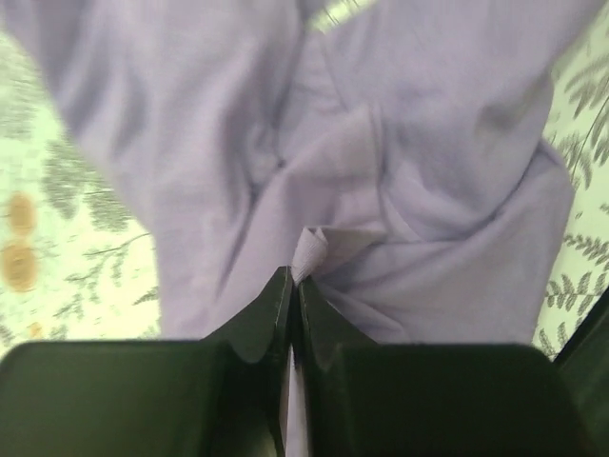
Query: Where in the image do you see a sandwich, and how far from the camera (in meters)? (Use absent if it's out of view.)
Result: absent
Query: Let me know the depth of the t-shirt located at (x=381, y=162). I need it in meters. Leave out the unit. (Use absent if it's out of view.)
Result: 0.189
